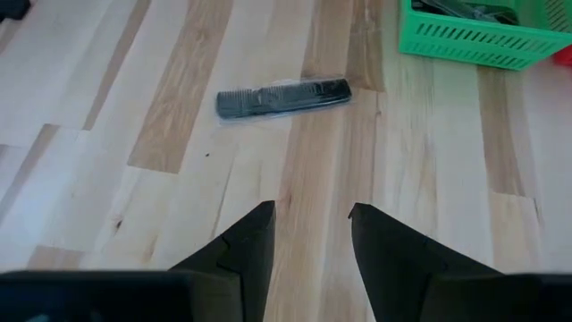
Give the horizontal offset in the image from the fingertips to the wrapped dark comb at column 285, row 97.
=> That's 0.012 meters left.
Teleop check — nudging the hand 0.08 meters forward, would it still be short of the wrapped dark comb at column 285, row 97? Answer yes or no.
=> Yes.
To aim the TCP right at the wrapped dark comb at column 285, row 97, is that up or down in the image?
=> I'd say up.
